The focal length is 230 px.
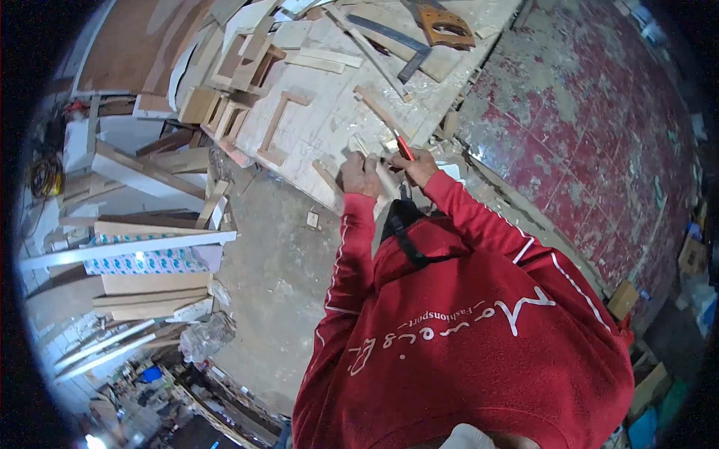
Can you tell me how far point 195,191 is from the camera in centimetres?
154.7

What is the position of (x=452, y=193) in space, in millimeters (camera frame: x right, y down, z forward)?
(141, -68, 382)

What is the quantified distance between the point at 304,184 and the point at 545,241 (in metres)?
1.314

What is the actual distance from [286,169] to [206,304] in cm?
226.1

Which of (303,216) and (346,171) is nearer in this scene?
(346,171)

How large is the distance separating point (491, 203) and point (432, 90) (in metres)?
0.889

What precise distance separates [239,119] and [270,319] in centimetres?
175.9

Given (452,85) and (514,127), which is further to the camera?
(514,127)

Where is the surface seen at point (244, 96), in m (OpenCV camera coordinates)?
(-0.405, -0.431, 0.556)

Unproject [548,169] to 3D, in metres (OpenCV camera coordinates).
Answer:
(0.945, -0.336, 0.935)

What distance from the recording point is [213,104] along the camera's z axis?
0.536m

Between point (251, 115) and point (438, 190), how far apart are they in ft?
1.885

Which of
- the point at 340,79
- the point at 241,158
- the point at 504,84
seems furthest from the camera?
the point at 504,84

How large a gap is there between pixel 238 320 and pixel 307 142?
2.216 meters

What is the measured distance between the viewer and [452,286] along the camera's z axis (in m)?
0.283

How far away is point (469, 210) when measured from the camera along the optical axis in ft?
1.208

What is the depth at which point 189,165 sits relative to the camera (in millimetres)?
1521

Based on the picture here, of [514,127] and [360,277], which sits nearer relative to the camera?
[360,277]

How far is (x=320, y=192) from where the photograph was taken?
23.22 inches

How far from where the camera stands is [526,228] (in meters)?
1.148

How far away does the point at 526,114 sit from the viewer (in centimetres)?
86.4

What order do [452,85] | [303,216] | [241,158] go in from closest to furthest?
[452,85] → [241,158] → [303,216]

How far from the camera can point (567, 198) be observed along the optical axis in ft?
3.089
